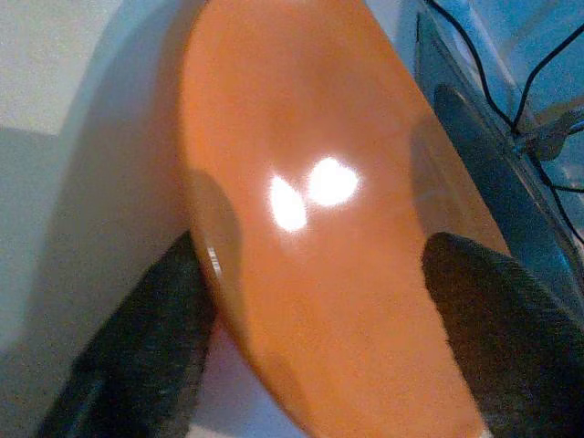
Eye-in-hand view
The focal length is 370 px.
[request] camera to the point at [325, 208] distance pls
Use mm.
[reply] 154
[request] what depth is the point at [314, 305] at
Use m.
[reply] 0.123
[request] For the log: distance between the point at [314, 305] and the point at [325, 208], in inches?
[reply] 1.8
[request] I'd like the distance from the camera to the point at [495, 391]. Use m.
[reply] 0.072
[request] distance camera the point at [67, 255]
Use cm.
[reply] 8.1
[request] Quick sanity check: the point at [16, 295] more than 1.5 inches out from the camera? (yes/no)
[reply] yes
